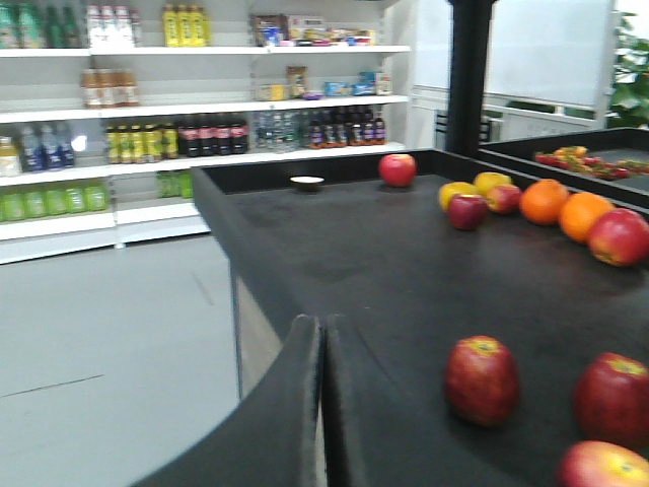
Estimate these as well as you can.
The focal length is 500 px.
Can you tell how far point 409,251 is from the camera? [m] about 0.93m
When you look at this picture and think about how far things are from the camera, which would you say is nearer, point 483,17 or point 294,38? point 483,17
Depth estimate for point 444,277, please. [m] about 0.82m
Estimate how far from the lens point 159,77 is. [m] about 2.90m
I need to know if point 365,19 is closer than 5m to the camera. yes
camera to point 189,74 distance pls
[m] about 2.96m
